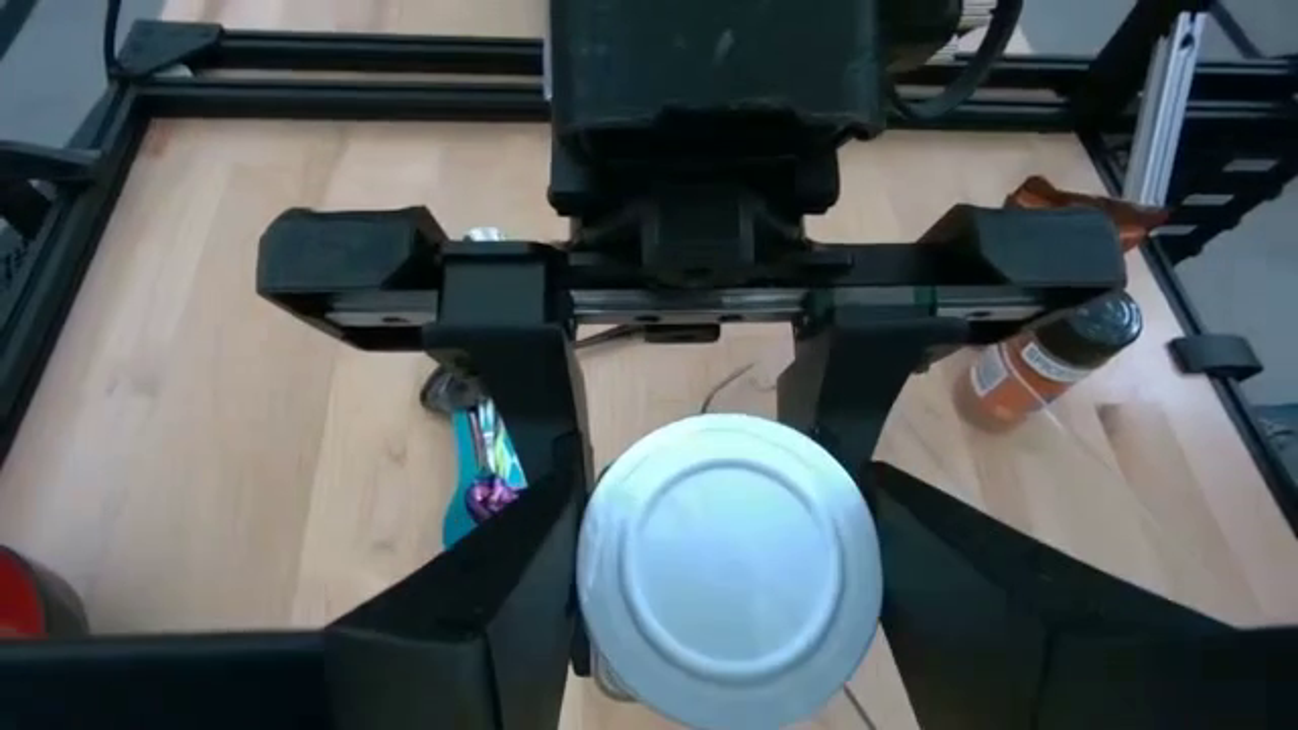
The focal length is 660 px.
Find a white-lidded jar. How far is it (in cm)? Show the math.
Location: (727, 548)
Endpoints: (579, 571), (881, 571)
Size in pixels = 881 − 579 = 302 px
Physical size ≈ 4.3 cm
Distance = focal length × physical size / size in pixels = 660 × 4.3 / 302 = 9.4 cm
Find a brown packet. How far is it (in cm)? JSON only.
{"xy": [1138, 220], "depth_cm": 34.1}
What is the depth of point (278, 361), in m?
0.380
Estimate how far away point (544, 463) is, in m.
0.146
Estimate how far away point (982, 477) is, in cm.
38.6
